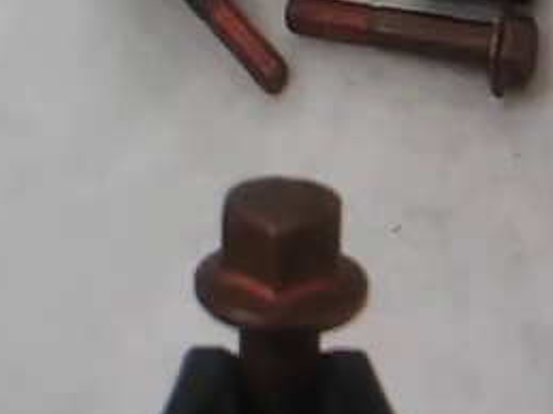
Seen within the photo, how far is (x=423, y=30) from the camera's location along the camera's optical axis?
0.823ft

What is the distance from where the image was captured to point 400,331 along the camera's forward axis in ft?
0.827

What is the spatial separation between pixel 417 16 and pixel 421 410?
0.306ft

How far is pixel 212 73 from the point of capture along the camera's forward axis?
282 mm

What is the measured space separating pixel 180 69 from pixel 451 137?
0.079 m

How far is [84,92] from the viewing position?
0.297 metres

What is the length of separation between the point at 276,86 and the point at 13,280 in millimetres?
95

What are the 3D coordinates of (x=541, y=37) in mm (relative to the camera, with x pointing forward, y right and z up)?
(248, 63, 40)

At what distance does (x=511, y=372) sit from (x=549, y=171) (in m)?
0.046

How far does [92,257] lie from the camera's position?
29.2 cm

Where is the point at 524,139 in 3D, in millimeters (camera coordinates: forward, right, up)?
(245, 58, 16)

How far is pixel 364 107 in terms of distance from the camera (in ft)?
0.859

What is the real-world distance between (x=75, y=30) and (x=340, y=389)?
0.222m

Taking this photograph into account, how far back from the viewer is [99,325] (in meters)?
0.288

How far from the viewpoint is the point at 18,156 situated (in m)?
0.304

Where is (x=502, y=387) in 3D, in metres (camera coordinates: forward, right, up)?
(0.242, 0.051, -0.040)

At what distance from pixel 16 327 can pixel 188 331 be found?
0.055m

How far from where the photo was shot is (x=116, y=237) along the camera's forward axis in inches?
11.37
